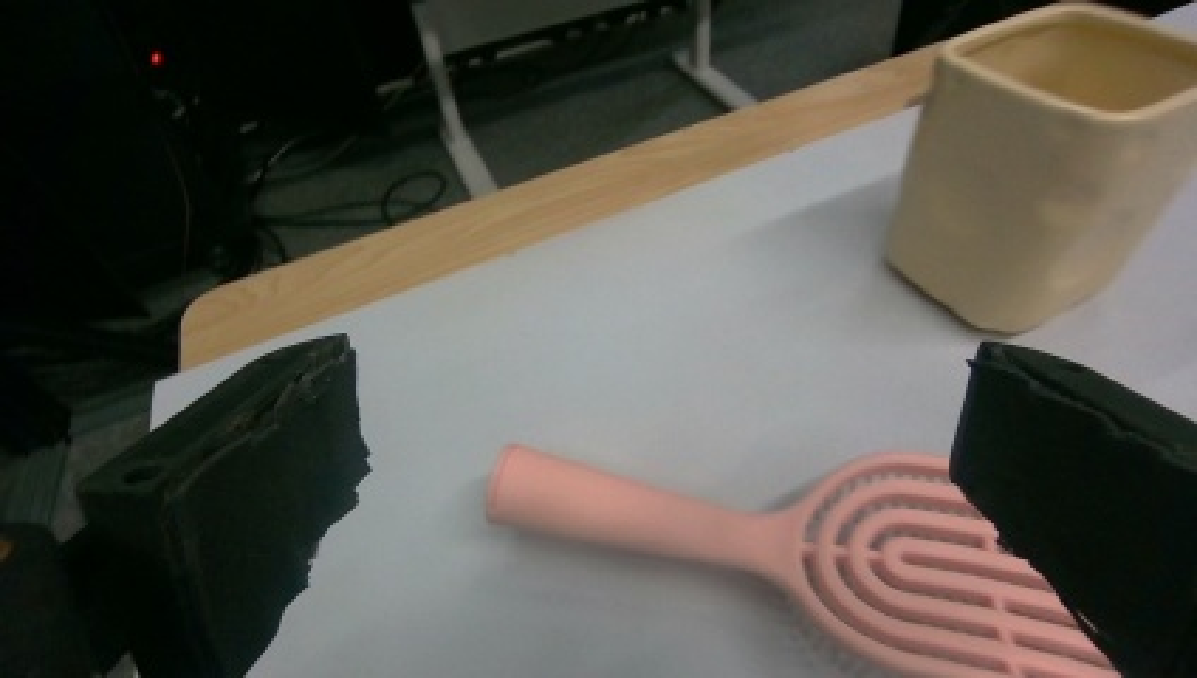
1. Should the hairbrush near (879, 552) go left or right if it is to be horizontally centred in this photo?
Left
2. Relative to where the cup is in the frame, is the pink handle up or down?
Down
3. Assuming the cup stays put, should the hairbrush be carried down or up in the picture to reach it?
Up
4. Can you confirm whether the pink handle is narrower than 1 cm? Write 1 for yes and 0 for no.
0
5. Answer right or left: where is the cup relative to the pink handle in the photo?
Right
